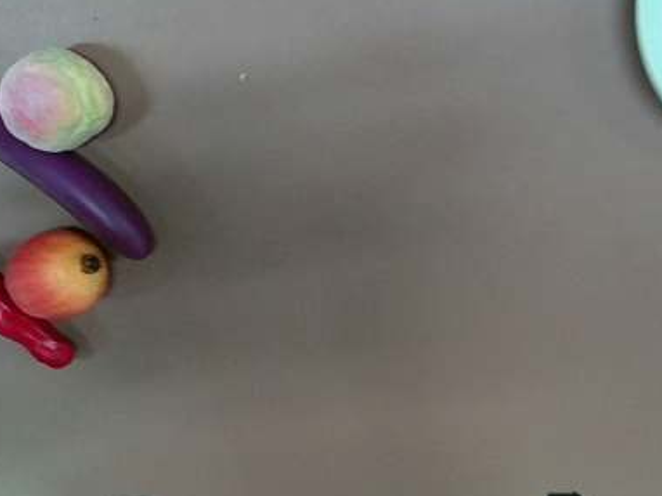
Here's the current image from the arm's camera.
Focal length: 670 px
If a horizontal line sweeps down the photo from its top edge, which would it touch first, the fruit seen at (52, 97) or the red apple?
The fruit
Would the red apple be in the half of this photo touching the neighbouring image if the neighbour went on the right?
No
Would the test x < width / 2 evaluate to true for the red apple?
Yes
